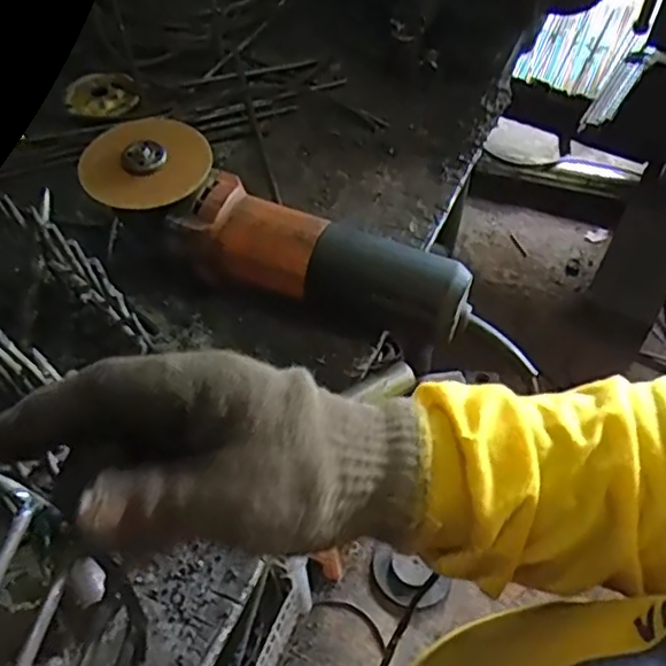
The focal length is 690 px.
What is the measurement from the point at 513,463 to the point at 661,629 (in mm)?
78

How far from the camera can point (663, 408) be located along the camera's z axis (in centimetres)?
29.2

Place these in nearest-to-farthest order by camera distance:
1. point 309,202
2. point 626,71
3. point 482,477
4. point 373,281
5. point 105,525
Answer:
1. point 105,525
2. point 482,477
3. point 373,281
4. point 309,202
5. point 626,71

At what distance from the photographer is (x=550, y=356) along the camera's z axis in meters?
1.617

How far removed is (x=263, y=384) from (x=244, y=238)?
233 millimetres

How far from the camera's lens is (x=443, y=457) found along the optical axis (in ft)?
0.883

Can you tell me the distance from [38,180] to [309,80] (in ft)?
0.891

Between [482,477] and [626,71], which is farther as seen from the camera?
[626,71]

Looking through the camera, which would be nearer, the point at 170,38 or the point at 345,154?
the point at 345,154

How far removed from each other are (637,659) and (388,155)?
46.2cm

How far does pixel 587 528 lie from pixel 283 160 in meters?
0.419

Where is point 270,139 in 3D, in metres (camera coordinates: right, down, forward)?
(-0.055, -0.171, 0.611)

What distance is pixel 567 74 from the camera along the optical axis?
1.469 metres

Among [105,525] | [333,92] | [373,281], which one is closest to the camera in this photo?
[105,525]

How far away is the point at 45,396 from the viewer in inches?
9.82

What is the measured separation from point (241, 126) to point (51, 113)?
0.174 meters

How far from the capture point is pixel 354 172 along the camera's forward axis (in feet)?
1.981

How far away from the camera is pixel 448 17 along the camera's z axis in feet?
2.247

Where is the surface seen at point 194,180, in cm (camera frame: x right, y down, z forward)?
(-9.5, -10.5, 47.6)

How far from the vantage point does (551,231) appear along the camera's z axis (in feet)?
5.651

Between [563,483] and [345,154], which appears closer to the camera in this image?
[563,483]

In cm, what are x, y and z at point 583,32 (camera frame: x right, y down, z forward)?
(53.5, -64.1, 147.6)

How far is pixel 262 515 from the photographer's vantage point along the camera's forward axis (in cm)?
24.1
